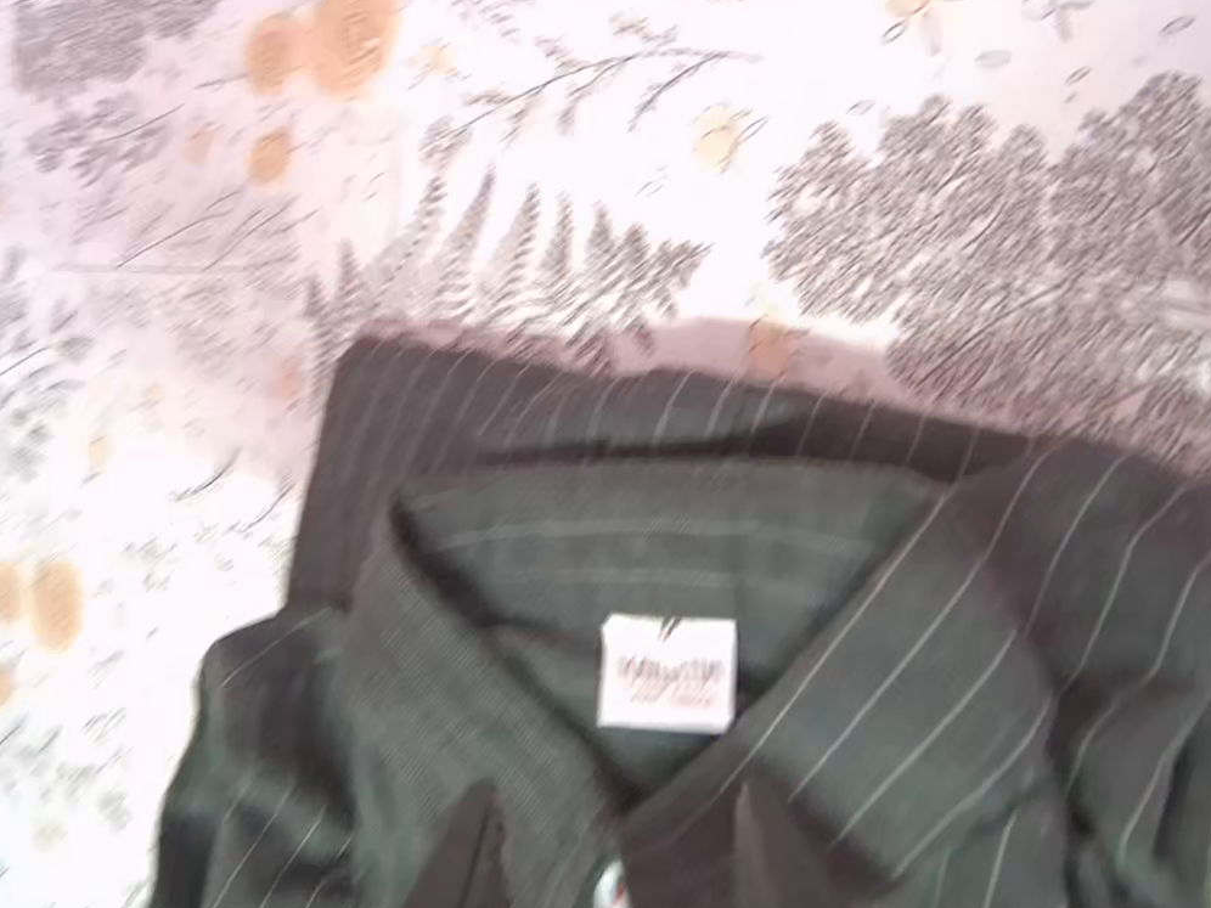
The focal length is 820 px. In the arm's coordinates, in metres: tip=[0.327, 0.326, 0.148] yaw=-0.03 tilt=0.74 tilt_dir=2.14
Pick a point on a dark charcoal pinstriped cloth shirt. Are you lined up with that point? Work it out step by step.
Dark charcoal pinstriped cloth shirt: at (992, 602)
Where the gripper would land if it went straight down: (792, 681)
Gap right in the image ≈ 0.038 m
Gap up in the image ≈ 0.017 m
Image right, in the arm's axes = (cos(yaw), sin(yaw)) = (cos(-0.03), sin(-0.03)) = (1.000, -0.030)
Image up, in the arm's axes = (-sin(yaw), cos(yaw)) = (0.030, 1.000)
Move = gap right × image right + gap up × image up = 0.038 × (1.000, -0.030) + 0.017 × (0.030, 1.000) = (0.039, 0.016) m
Target = tip + move = (0.327, 0.326) + (0.039, 0.016) = (0.366, 0.342) m
Length of the move = √(0.039² + 0.016²) = 0.042 m
Lined up (within 0.02 m)? 0.042 ≥ 0.02, so no
